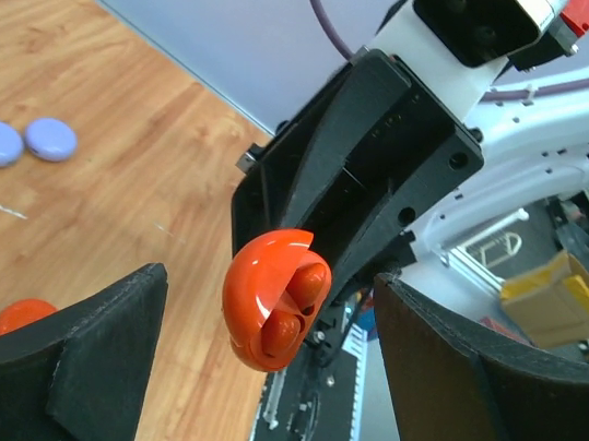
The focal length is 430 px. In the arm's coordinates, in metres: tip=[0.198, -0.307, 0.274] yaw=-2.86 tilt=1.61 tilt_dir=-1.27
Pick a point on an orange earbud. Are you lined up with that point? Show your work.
Orange earbud: at (277, 286)
Going straight down, the gripper lands at: (265, 275)
Gap right in the picture ≈ -0.001 m
Gap up in the picture ≈ -0.009 m
Picture right, in the arm's axes = (cos(yaw), sin(yaw)) = (cos(-2.86), sin(-2.86)) = (-0.961, -0.278)
Picture up, in the arm's axes = (-sin(yaw), cos(yaw)) = (0.278, -0.961)
Move = gap right × picture right + gap up × picture up = -0.001 × (-0.961, -0.278) + (-0.009) × (0.278, -0.961) = (-0.002, 0.009) m
New position = tip + move = (0.198, -0.307) + (-0.002, 0.009) = (0.196, -0.298) m
Distance to move = √((-0.002)² + 0.009²) = 0.009 m
Lined up (within 0.02 m)? 0.009 < 0.02, so yes
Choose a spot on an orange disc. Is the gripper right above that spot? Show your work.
Orange disc: at (26, 311)
Going straight down, the gripper lands at: (265, 275)
Gap right in the picture ≈ -0.071 m
Gap up in the picture ≈ 0.079 m, after correcting for the viewing angle (in raw pixels, the point is below the landing spot)
Picture right, in the arm's axes = (cos(yaw), sin(yaw)) = (cos(-2.86), sin(-2.86)) = (-0.961, -0.278)
Picture up, in the arm's axes = (-sin(yaw), cos(yaw)) = (0.278, -0.961)
Move = gap right × picture right + gap up × picture up = -0.071 × (-0.961, -0.278) + 0.079 × (0.278, -0.961) = (0.090, -0.056) m
New position = tip + move = (0.198, -0.307) + (0.090, -0.056) = (0.288, -0.363) m
Distance to move = √(0.090² + (-0.056)²) = 0.106 m
Lined up (within 0.02 m)? 0.106 ≥ 0.02, so no
